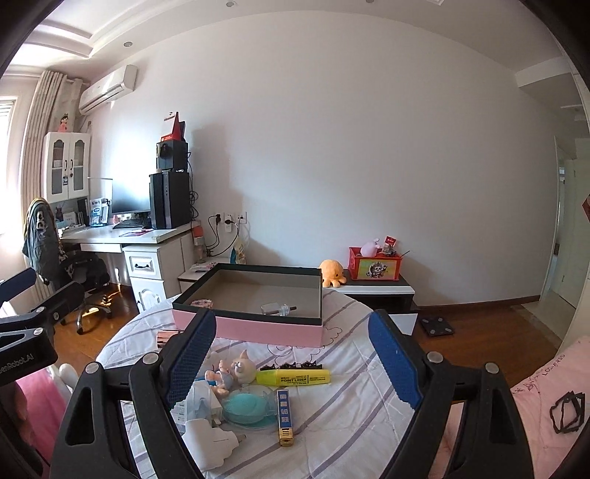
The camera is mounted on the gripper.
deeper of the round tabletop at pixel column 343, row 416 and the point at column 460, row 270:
point at column 460, row 270
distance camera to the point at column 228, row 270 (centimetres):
59.4
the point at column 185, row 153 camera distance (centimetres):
134.4
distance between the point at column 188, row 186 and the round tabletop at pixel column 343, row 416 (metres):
1.598
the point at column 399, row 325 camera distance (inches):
49.7
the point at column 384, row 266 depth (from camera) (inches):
53.2
